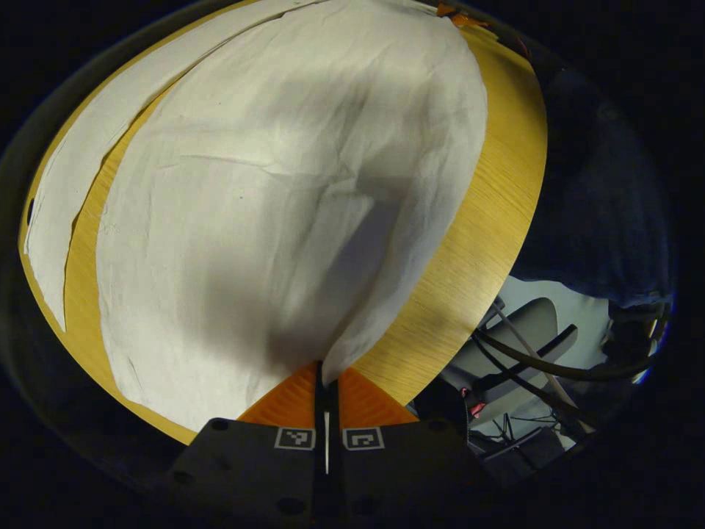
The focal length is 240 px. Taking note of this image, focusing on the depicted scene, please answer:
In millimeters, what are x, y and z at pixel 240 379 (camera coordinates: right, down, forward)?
(-68, 82, 119)

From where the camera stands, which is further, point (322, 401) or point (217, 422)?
point (322, 401)

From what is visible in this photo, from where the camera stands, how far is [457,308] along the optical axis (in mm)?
120

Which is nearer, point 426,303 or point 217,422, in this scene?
point 217,422

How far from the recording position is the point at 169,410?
0.123 metres

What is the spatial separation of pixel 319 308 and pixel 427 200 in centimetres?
8.1

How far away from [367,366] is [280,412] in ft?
0.196

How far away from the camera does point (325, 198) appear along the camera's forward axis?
108 millimetres

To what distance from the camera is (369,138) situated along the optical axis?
0.105 meters

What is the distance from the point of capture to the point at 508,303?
2.081ft

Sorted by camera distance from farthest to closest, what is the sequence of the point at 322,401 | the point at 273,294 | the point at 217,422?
the point at 273,294, the point at 322,401, the point at 217,422

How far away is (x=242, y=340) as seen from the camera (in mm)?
115

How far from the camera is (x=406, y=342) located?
0.398 feet

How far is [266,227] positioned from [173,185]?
0.220 ft

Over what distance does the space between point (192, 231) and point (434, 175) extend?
13.1 centimetres

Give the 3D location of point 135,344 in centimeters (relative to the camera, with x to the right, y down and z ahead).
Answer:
(-15.9, 6.8, 10.8)

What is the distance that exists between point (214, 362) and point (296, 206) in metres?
0.117

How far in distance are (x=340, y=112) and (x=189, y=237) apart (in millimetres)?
113

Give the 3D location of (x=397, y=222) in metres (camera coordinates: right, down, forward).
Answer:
(0.022, -0.023, 0.111)

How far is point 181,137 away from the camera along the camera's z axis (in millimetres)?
93

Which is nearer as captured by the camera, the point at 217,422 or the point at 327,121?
the point at 217,422

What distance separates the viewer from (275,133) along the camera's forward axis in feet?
0.329

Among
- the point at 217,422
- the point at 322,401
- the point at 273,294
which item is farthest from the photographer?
the point at 273,294
